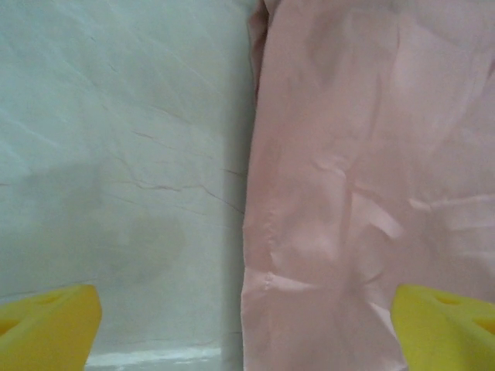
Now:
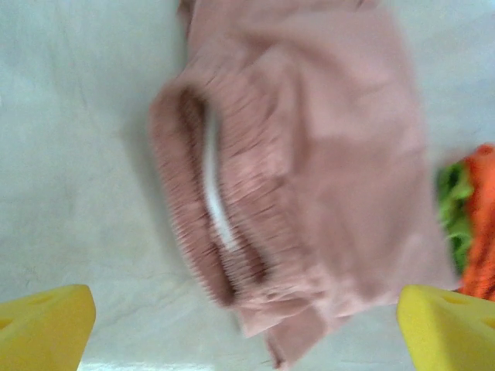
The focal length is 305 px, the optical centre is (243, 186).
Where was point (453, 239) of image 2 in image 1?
out of view
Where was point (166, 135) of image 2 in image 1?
moved
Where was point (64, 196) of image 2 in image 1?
[109, 269]
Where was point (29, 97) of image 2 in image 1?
[56, 156]
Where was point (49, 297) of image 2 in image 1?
on the gripper
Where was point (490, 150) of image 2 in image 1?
out of view
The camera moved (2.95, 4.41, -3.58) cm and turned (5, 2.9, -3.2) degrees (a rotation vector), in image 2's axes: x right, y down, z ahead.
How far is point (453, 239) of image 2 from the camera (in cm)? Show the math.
Match in image 1: out of view, so can't triangulate
Depth by eye ≈ 38.6 cm
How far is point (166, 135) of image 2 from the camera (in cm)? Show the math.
Match in image 1: it moved, so can't triangulate
Depth by eye ≈ 18.2 cm
